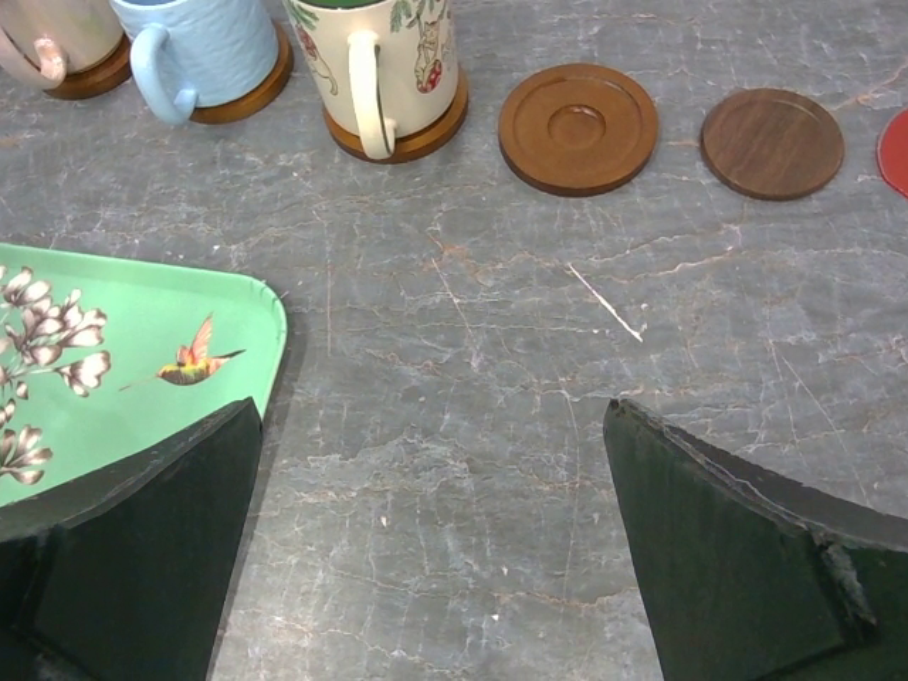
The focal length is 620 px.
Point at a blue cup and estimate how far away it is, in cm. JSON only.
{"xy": [203, 41], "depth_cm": 41.9}
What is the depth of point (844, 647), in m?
0.063
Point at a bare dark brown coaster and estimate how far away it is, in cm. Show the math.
Position in the image: (579, 112)
Edge pixels: (500, 130), (657, 130)
Size in pixels = 657 - 500 = 157 px
Physical size: about 10.7 cm
Distance = focal length * physical size / size in pixels = 620 * 10.7 / 157 = 42.3 cm
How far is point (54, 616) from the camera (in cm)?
7.1
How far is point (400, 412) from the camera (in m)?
0.374
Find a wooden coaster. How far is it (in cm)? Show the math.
Position in the image: (772, 142)
Edge pixels: (701, 144), (843, 144)
Size in pixels = 843 - 701 = 142 px
Physical size: about 9.0 cm
Distance = focal length * physical size / size in pixels = 620 * 9.0 / 142 = 39.3 cm
